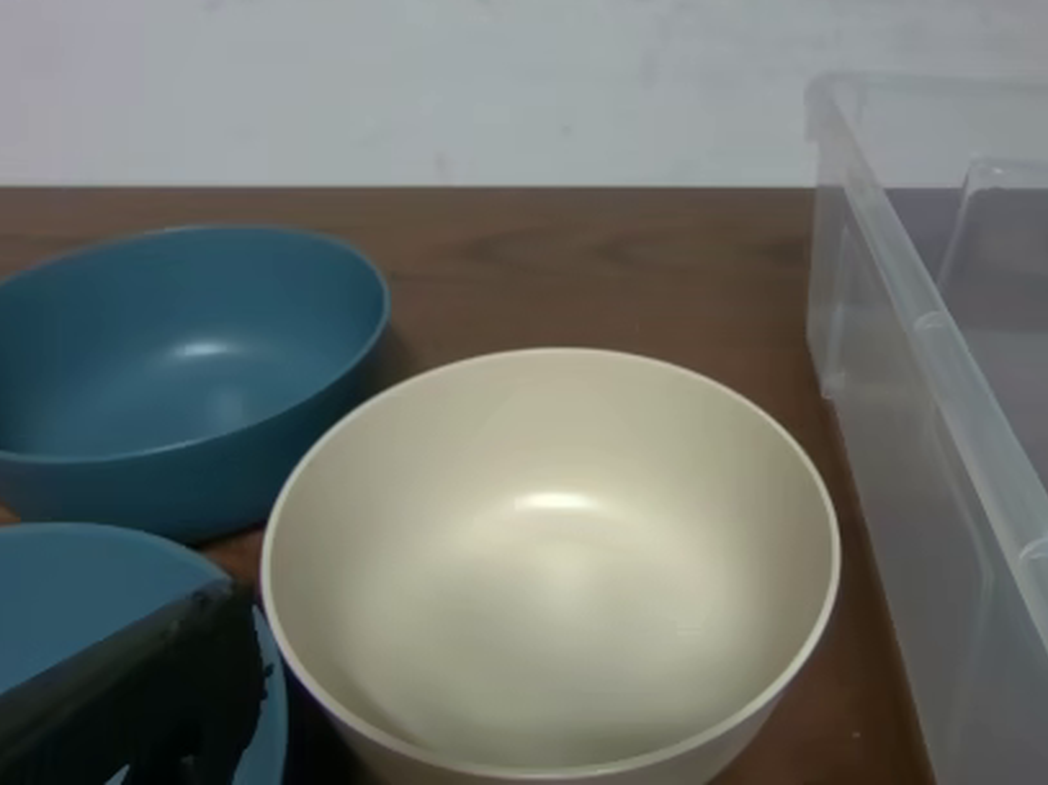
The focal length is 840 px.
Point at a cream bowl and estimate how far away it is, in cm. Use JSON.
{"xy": [549, 554], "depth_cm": 31.9}
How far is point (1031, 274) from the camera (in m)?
0.456
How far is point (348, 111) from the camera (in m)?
0.578
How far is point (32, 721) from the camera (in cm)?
6.4
